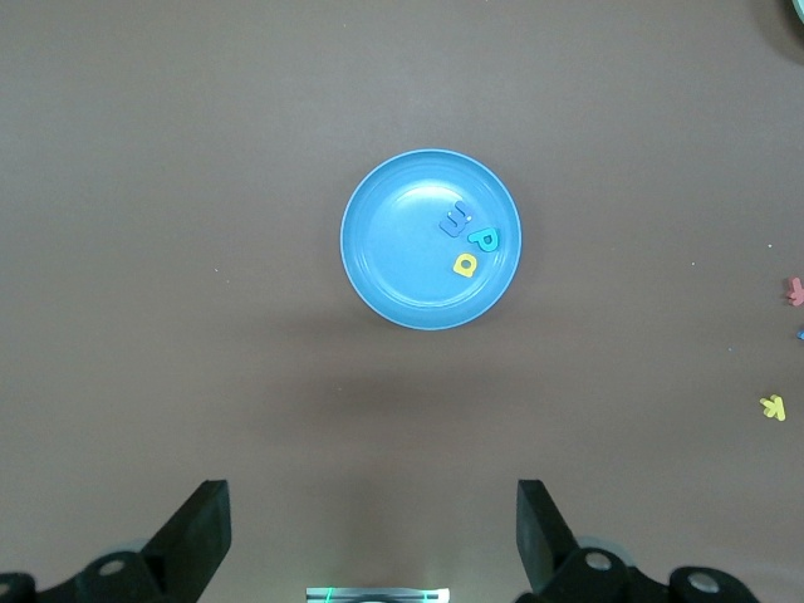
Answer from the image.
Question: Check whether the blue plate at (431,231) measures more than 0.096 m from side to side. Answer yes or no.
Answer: yes

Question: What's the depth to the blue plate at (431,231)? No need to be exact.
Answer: 0.55 m

